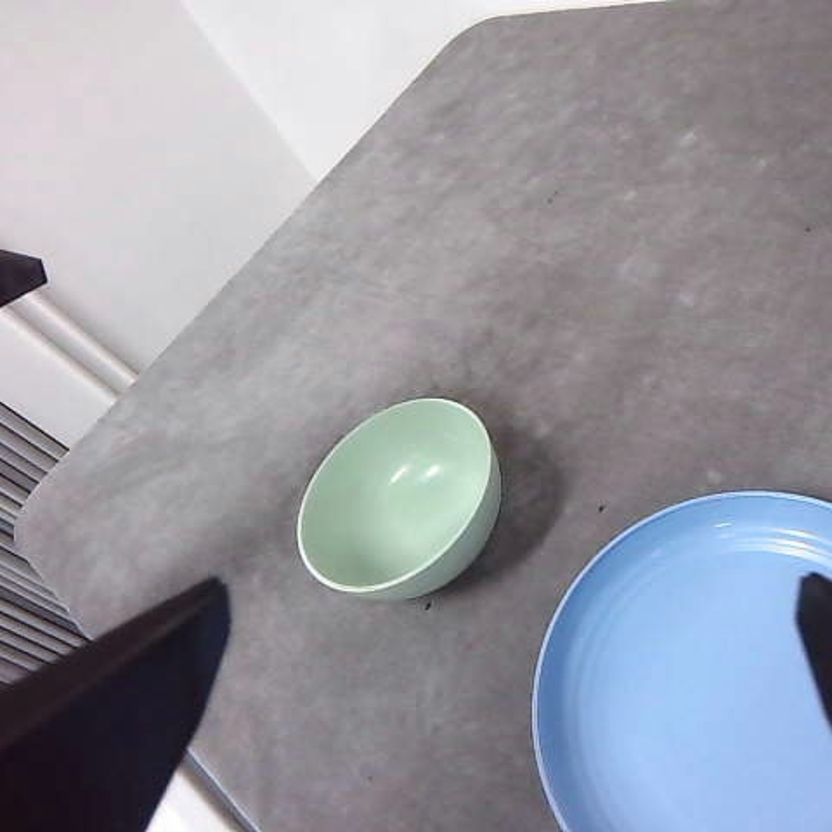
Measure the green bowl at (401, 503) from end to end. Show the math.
Real size ≈ 13.7 cm
Opposite edges: (324, 583), (483, 424)
Size in pixels = √((483 − 324)² + (583 − 424)²) = 225 px
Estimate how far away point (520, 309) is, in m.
0.609
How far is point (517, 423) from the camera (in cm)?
53.8
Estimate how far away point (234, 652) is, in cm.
52.3
